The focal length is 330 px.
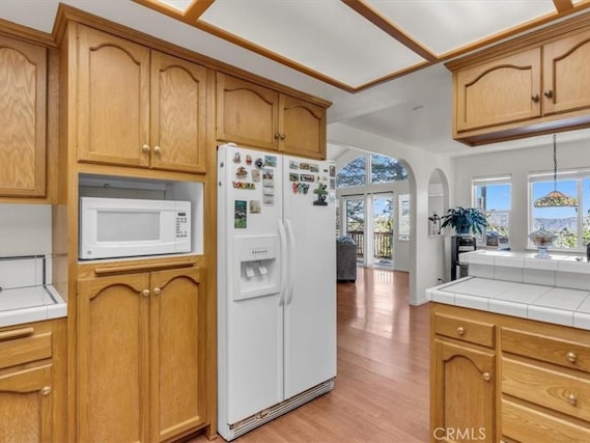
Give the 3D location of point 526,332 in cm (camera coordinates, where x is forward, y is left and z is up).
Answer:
(147, -104, -50)

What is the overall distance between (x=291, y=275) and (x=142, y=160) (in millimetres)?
1129

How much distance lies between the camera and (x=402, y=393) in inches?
97.9

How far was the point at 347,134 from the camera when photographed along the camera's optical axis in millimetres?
4087

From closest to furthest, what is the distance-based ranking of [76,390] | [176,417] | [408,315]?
1. [76,390]
2. [176,417]
3. [408,315]

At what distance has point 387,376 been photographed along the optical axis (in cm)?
276

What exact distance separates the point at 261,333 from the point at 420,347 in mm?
2016

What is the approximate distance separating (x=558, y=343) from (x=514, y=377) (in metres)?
0.25

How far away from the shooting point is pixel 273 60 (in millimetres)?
2009

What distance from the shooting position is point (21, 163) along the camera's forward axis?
5.79 ft

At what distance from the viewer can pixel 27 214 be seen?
2.00 m

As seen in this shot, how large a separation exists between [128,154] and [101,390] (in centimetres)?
118

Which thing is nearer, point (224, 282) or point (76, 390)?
point (76, 390)

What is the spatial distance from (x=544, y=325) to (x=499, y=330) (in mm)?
189

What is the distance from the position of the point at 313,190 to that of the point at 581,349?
1.65 meters

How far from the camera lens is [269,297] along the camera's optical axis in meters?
2.17

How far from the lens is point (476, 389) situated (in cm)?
164

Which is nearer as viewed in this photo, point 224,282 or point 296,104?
point 224,282

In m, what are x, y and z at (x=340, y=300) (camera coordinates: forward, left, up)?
(5.39, -0.74, -1.27)

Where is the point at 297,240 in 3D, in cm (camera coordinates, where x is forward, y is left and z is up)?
(231, -2, -13)

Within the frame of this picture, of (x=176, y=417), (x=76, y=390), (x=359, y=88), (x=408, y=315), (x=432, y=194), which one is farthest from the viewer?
(x=432, y=194)

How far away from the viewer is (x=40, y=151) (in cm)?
181

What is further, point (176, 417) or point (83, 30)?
point (176, 417)
